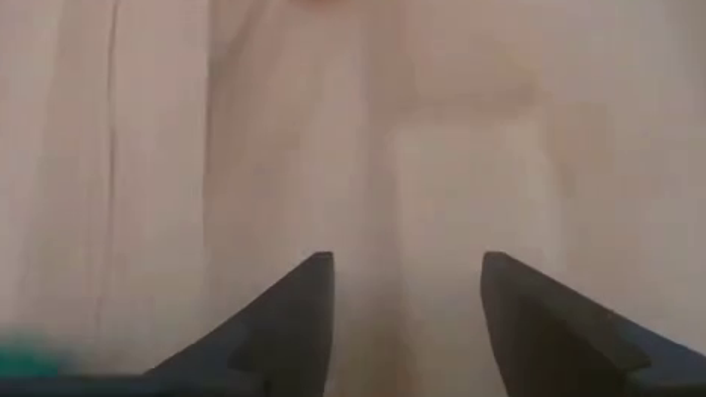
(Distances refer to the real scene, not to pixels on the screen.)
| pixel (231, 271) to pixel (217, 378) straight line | 7.3 cm |
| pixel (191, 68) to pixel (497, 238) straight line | 10.0 cm |
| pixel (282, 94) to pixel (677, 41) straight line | 11.9 cm |
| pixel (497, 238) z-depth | 12.6 cm |
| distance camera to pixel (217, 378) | 5.6 cm |
